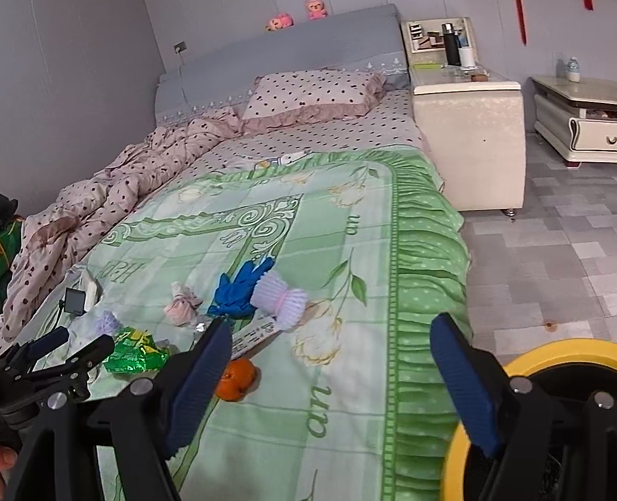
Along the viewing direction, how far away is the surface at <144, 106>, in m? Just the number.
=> 2.214
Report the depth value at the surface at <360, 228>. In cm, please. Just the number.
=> 56.7
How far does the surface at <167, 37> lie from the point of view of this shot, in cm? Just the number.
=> 217.6
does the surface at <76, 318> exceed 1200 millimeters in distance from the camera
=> nope
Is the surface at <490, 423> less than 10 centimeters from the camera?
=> yep
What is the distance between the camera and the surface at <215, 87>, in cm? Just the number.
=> 205.7
